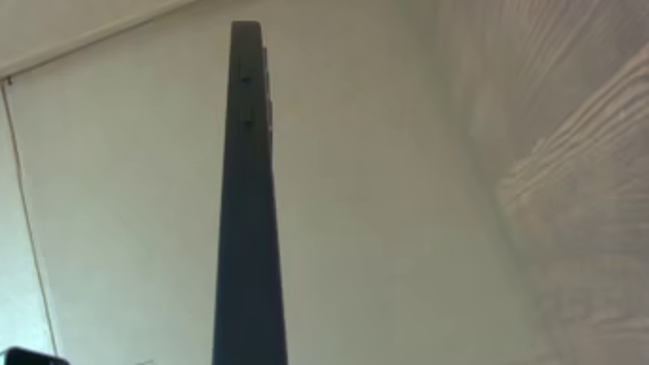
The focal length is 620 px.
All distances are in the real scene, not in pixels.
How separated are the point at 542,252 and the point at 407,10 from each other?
393 mm

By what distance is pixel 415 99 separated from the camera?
87.5 cm

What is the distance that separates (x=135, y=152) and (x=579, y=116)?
643mm

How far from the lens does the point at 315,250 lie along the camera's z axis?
2.826ft

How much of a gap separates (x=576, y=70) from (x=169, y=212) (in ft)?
1.993

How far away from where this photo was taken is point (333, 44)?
0.899 meters

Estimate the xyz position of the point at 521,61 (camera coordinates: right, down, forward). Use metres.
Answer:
(0.168, -0.103, 0.557)

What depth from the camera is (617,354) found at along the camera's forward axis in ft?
1.890

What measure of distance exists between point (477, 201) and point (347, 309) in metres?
0.228

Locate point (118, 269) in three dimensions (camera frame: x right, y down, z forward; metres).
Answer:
(-0.309, 0.130, 0.888)

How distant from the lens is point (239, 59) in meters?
0.142

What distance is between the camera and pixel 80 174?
919 millimetres

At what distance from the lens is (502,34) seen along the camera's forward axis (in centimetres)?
58.1

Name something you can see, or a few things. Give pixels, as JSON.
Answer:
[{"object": "phone", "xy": [243, 254]}]

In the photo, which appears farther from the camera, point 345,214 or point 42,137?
point 42,137

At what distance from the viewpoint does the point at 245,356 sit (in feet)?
0.233

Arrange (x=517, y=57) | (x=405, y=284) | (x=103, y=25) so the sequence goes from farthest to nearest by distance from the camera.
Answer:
1. (x=103, y=25)
2. (x=405, y=284)
3. (x=517, y=57)

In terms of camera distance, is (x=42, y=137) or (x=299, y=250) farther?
(x=42, y=137)
